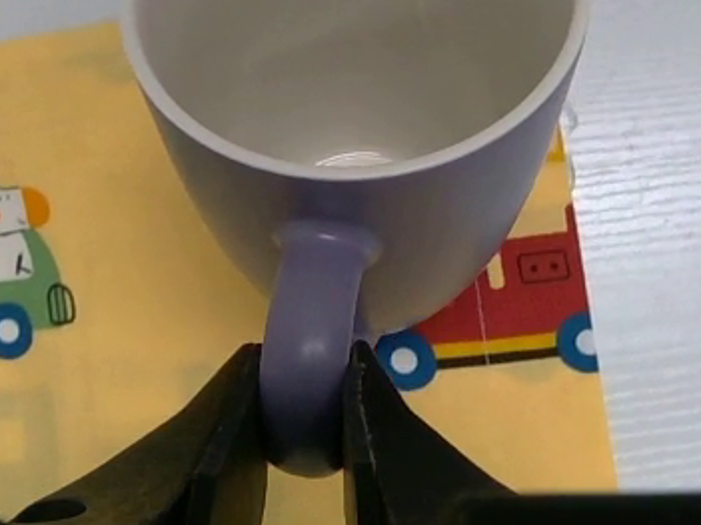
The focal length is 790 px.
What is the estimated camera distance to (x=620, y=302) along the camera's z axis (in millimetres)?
240

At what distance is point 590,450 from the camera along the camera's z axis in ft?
0.77

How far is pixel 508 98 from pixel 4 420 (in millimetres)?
184

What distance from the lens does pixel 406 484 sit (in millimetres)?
82

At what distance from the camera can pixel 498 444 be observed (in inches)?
9.35

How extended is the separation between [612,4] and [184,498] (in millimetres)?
225

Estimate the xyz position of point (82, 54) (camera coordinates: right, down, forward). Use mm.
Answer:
(-89, -69, 260)

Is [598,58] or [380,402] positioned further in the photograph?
[598,58]

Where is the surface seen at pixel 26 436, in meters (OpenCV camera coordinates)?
(-0.103, 0.055, 0.247)

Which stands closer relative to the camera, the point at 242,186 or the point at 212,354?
the point at 242,186

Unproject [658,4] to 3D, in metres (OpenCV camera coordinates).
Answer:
(0.097, -0.081, 0.250)

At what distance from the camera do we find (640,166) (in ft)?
0.80

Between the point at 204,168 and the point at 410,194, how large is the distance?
36mm

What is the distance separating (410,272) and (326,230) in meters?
0.03

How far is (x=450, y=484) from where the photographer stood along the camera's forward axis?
8.2 centimetres

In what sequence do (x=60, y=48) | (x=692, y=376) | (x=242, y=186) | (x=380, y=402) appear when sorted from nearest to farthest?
1. (x=380, y=402)
2. (x=242, y=186)
3. (x=692, y=376)
4. (x=60, y=48)

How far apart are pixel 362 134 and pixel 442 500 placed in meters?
0.14

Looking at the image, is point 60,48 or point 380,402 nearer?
point 380,402

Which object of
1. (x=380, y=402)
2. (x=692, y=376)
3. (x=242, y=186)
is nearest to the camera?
(x=380, y=402)

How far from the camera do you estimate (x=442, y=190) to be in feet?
0.43

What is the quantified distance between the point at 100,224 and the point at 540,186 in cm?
14.0

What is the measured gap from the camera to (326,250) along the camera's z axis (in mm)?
135

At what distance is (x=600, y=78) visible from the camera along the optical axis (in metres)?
0.25
